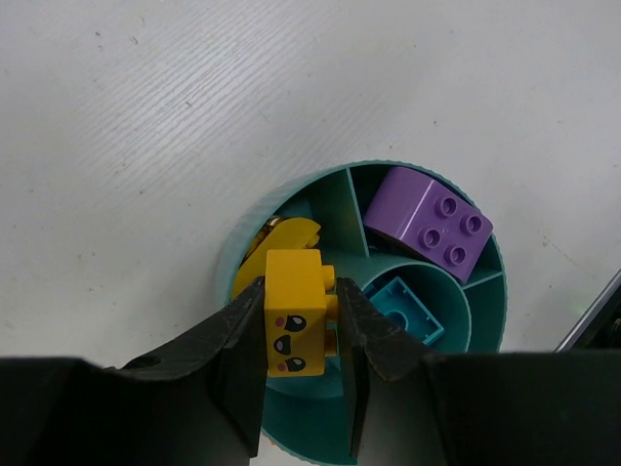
Q1. At what distance from the camera does the spot at [313, 357] appear? Tell me briefly.
A1. Roughly 0.137m from the viewpoint.

Q2. Give the depth of the teal dish at pixel [296, 422] relative to the camera. Answer in a sentence.
A2. It's about 0.212m away.

Q3. between the yellow face brick at pixel [296, 319] and the spot at [142, 229] which is further from camera
Tell me briefly.
A3. The spot at [142, 229], by depth.

Q4. What's the distance from my viewpoint to the spot at [150, 285]? Answer in a sentence.
A4. It's 0.243m away.

Q5. Work out how far the spot at [313, 357] is from the teal dish at pixel [296, 422]. Tell me briefly.
A5. About 0.095m.

Q6. Give me the depth of the spot at [479, 158]. Answer in a sentence.
A6. It's about 0.308m away.

Q7. Estimate the distance between the camera and the spot at [56, 324]. Tell me briefly.
A7. Estimated at 0.229m.

Q8. Pick the farther one: the spot at [212, 401] or the spot at [375, 44]. Answer in a sentence.
A8. The spot at [375, 44] is farther.

